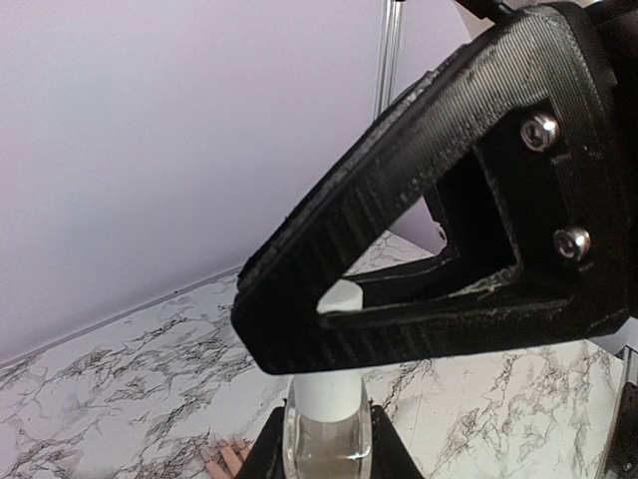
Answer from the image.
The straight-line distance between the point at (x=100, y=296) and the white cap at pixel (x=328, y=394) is 23 inches.
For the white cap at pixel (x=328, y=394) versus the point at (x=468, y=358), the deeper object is the point at (x=468, y=358).
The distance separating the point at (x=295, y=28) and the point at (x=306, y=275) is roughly 25 inches.
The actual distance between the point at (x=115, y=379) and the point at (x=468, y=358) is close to 21 inches.
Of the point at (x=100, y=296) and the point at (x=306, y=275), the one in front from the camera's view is the point at (x=306, y=275).
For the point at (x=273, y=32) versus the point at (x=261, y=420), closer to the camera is the point at (x=261, y=420).
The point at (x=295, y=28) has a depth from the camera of 21 inches.
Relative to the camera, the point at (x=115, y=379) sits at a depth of 16 inches.
